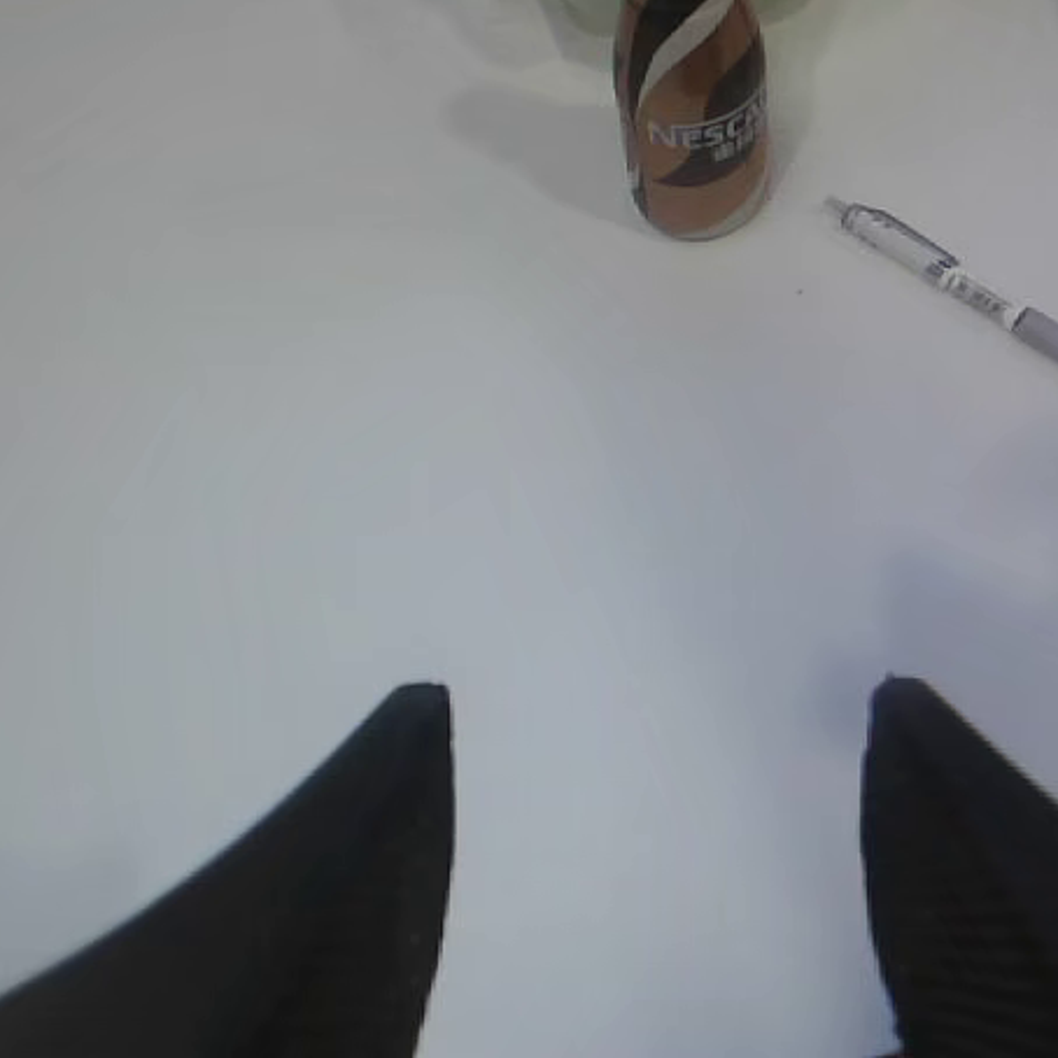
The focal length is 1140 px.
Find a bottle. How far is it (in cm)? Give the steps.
Location: (688, 45)
Edges: (617, 91), (766, 86)
Span in the image = √((766 - 617)² + (91 - 86)²) = 149 px
Actual span ≈ 5.4 cm
Depth = focal length × actual span / span in the image = 1140 × 5.4 / 149 = 41.3 cm
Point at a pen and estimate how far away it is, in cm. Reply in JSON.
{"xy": [884, 231], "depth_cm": 45.5}
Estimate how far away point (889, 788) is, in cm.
10.8
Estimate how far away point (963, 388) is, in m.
0.425
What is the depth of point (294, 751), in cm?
38.9
